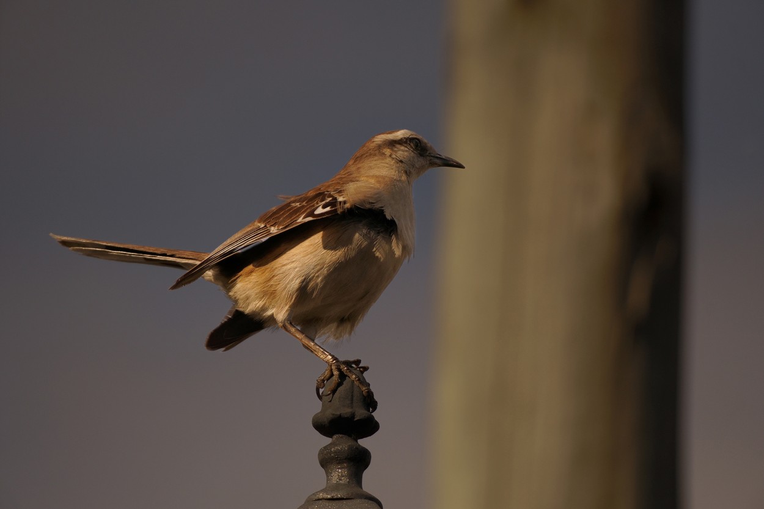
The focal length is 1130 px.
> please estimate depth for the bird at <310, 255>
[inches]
24.8 in
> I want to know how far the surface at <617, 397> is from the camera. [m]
0.322 m
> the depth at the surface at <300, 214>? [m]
0.644 m
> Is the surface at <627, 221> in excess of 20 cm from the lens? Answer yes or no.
Yes
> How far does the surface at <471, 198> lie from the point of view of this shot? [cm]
33.2 cm
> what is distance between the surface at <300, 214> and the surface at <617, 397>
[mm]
347 mm
